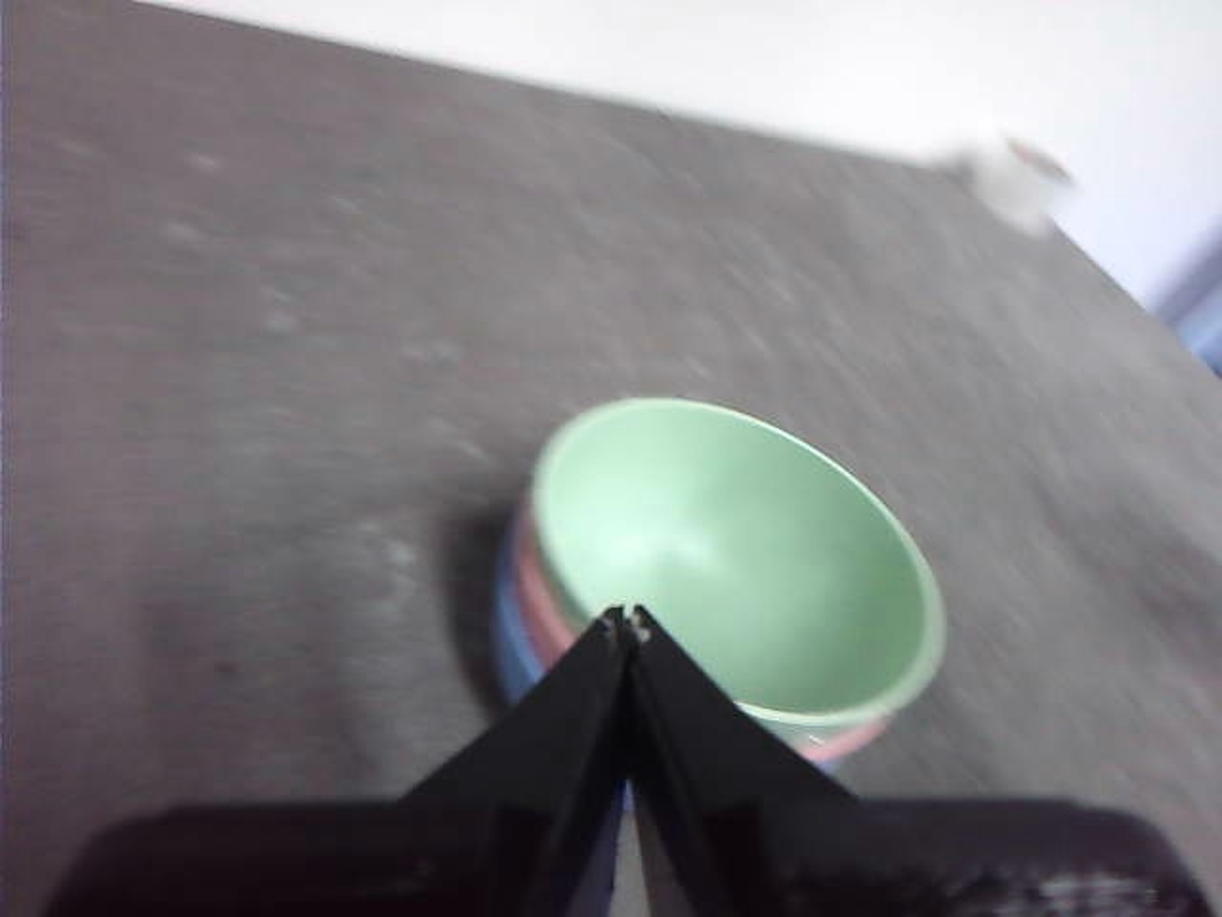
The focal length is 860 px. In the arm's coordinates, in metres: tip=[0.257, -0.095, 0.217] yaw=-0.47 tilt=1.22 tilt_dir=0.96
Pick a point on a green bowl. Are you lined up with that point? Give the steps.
Green bowl: pixel (737, 554)
Going straight down, the gripper lands: below the image
Gap right in the image ≈ 0.115 m
Gap up in the image ≈ 0.183 m
Image right, in the arm's axes = (cos(yaw), sin(yaw)) = (cos(-0.47), sin(-0.47)) = (0.892, -0.453)
Image up, in the arm's axes = (-sin(yaw), cos(yaw)) = (0.453, 0.892)
Move = gap right * image right + gap up * image up = 0.115 * (0.892, -0.453) + 0.183 * (0.453, 0.892) = (0.185, 0.111) m
Goal = tip + move = (0.257, -0.095) + (0.185, 0.111) = (0.442, 0.016) m
Length of the move = sqrt(0.185^2 + 0.111^2) = 0.216 m
Lined up (within 0.02 m)? 0.216 >= 0.02, so no
